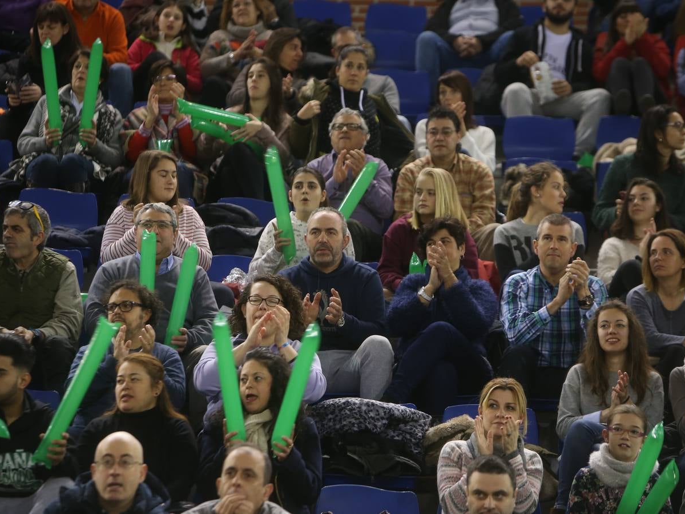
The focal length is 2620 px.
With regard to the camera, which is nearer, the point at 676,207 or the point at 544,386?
the point at 544,386

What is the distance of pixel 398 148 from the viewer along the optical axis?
14.4 m

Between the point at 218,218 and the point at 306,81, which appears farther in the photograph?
the point at 306,81

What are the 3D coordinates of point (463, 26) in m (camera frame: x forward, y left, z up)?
(17.20, -0.80, 1.51)

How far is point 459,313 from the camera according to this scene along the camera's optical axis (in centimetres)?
1046

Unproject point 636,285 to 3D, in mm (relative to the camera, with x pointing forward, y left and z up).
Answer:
(11455, -1287, -124)

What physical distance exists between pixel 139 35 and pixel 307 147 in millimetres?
2705

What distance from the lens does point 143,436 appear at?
8.74m

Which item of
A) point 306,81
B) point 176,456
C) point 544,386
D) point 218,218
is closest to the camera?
point 176,456

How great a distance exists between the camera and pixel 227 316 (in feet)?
34.4

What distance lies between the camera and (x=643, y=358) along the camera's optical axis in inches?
390

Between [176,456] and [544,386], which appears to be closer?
[176,456]

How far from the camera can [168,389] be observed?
9.36 metres

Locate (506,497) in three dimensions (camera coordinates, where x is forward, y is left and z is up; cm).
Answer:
(806, -50, -74)

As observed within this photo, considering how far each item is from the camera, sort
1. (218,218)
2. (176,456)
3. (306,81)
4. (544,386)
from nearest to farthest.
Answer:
(176,456)
(544,386)
(218,218)
(306,81)

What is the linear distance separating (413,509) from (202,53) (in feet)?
24.0

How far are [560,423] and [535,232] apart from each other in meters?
2.40

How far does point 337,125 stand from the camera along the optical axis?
12985 millimetres

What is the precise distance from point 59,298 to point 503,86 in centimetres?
627

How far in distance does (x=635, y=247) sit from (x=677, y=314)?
1.16 metres

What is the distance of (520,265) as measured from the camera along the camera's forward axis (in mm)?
11950

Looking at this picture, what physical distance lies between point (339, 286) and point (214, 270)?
1.40 m

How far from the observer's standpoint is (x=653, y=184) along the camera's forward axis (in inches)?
479
